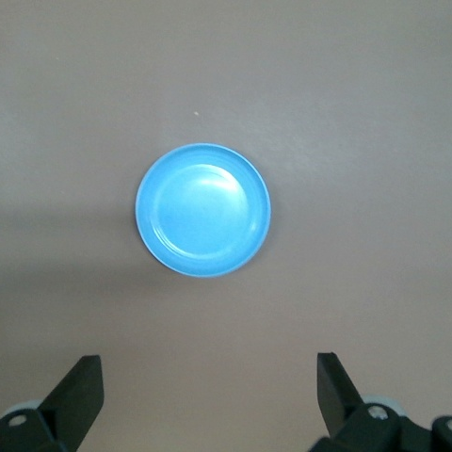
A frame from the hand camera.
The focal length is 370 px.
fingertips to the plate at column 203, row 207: left 3.1 cm, up 4.5 cm, forward 39.2 cm
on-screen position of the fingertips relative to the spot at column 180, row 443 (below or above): above
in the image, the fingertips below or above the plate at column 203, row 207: below
